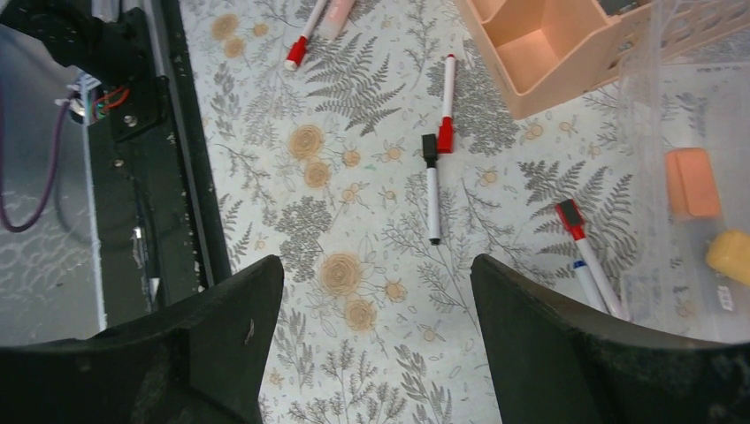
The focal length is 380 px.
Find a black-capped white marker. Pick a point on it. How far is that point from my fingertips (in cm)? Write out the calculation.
Where the fingertips would meet: pixel (376, 263), depth ≈ 14.9 cm
Black-capped white marker: pixel (428, 139), depth ≈ 35.7 cm
Forward = object depth − fingertip depth = 35.7 − 14.9 = 20.8 cm
Right of the fingertips ≈ 4.7 cm
Down from the fingertips ≈ -9.1 cm
Distance = √(forward² + right² + down²) = √(20.8² + 4.7² + (-9.1)²) = 23.2 cm
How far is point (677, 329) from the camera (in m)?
0.28
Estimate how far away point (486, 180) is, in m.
0.35
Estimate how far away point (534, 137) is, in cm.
34.5
